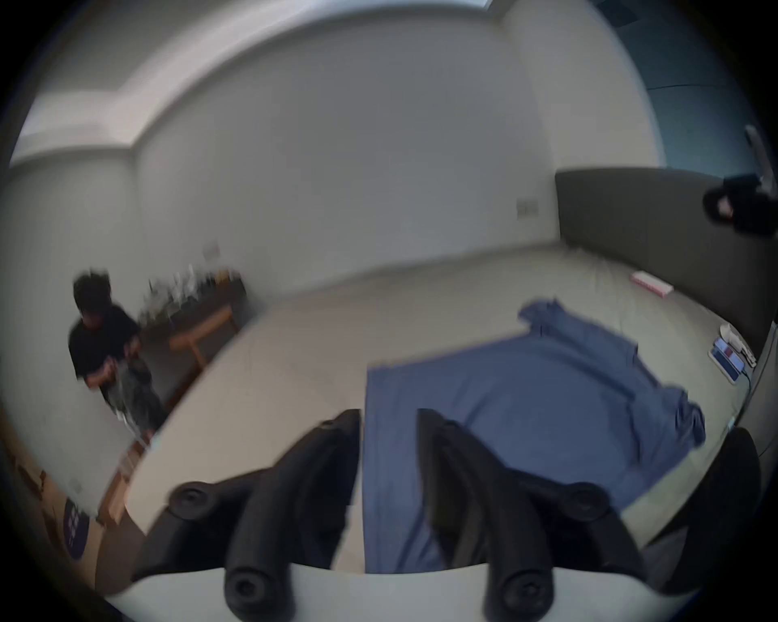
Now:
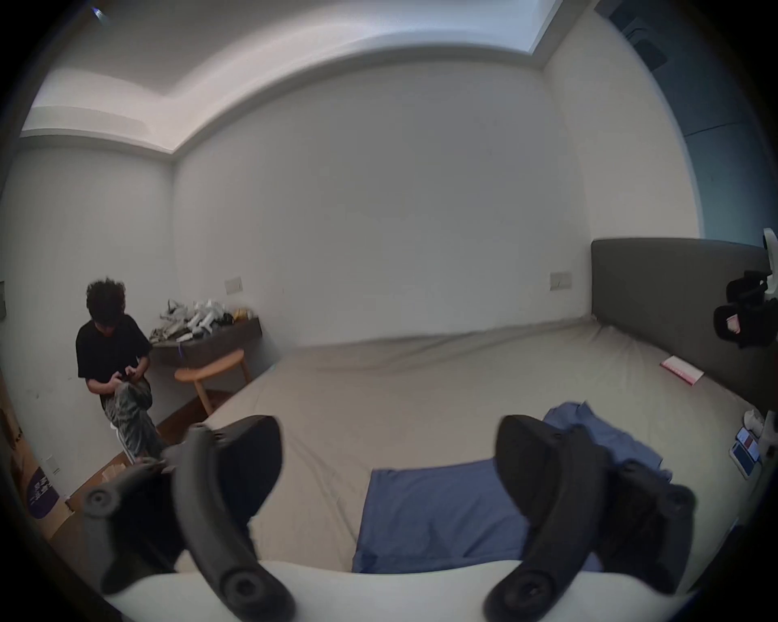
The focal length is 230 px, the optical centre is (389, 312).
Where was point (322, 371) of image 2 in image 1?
[309, 308]
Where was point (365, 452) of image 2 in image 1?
[360, 359]
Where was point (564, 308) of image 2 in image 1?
[533, 232]
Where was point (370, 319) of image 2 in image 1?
[348, 256]
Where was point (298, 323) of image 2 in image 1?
[279, 272]
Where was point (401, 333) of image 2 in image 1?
[378, 266]
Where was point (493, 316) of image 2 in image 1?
[465, 242]
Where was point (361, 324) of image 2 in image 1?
[340, 262]
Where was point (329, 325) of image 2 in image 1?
[309, 268]
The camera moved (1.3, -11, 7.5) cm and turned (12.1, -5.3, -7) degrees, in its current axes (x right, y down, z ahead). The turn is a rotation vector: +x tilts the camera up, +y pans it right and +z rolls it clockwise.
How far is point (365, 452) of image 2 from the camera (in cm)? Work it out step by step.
In image 1: (360, 359)
Lens distortion: too large to triangulate
Depth ≈ 53.2 cm
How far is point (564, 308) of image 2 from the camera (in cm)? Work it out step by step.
In image 1: (533, 232)
Lens distortion: too large to triangulate
Depth ≈ 119.1 cm
